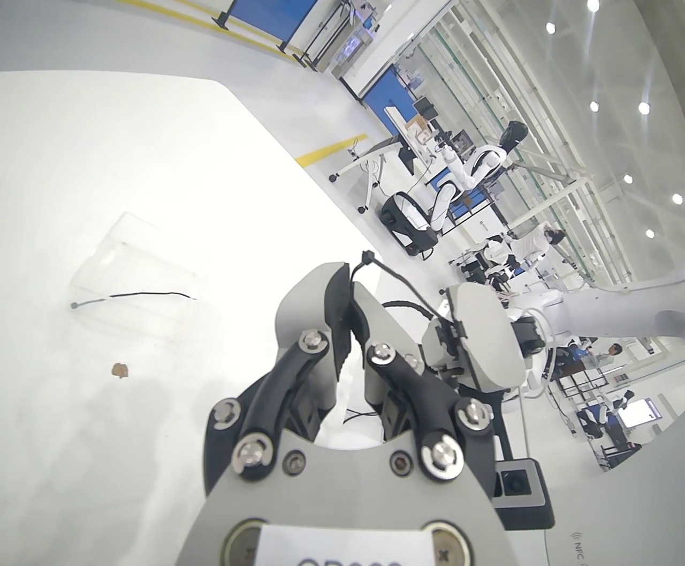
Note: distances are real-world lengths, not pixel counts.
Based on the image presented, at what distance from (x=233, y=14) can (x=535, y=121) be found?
501.1 cm

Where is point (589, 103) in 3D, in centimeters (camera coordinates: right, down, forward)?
(382.4, -287.0, 367.1)

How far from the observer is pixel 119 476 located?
17.3 centimetres

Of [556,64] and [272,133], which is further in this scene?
[556,64]

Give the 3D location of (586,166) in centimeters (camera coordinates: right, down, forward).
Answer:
(437.6, -214.5, 440.7)

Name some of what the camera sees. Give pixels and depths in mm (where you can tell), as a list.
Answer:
- clear plastic tray [127, 247]
- black zip tie [366, 260]
- small brown scrap [119, 369]: 206 mm

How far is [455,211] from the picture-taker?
4.284 m

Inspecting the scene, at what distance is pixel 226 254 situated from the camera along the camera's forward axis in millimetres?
351

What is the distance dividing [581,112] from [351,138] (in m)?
3.887

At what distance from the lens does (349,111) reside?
14.591ft

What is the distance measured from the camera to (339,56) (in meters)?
4.535

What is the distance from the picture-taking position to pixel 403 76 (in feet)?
15.920

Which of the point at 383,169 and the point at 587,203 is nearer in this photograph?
the point at 383,169

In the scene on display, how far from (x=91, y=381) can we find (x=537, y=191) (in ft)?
21.607

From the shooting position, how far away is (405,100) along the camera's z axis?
16.409 feet

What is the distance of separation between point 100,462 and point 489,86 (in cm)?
626.8

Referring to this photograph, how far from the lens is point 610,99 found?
3333mm

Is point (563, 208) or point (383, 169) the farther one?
point (563, 208)
